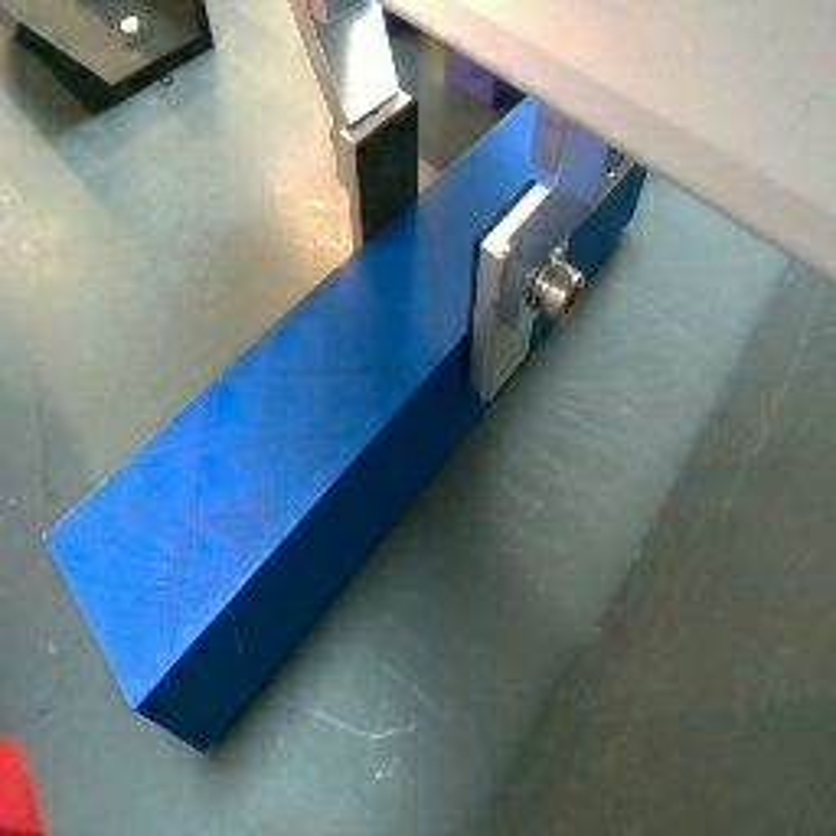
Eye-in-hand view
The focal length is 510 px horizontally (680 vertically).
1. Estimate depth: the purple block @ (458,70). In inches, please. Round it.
10 inches
